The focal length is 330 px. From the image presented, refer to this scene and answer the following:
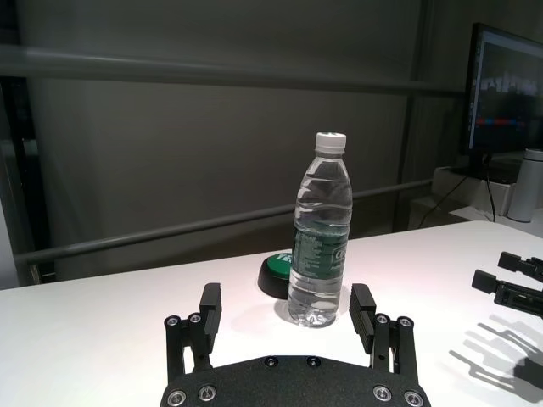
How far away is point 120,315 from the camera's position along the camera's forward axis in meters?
0.401

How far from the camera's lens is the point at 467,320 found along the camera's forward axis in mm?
419

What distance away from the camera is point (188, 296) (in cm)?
44.6

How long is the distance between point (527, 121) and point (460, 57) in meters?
0.472

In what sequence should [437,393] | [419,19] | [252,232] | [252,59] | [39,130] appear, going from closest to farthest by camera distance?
1. [437,393]
2. [39,130]
3. [252,59]
4. [252,232]
5. [419,19]

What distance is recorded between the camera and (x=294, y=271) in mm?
386

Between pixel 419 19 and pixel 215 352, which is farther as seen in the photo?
pixel 419 19

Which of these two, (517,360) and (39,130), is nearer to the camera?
(517,360)

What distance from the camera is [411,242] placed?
65.4 cm

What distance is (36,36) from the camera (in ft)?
2.267

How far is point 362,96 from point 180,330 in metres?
1.198

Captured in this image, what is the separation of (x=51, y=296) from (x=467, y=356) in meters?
0.506

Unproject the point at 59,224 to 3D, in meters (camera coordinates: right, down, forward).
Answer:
(-0.501, 0.051, 0.791)

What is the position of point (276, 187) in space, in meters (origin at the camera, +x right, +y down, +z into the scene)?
(0.024, -0.050, 1.097)

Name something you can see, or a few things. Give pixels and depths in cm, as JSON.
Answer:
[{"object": "bottle", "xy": [321, 231], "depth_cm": 35.7}]

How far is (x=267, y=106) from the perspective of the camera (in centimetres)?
99.7

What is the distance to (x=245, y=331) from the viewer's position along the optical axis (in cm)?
38.3

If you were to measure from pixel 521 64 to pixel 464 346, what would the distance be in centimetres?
105.9
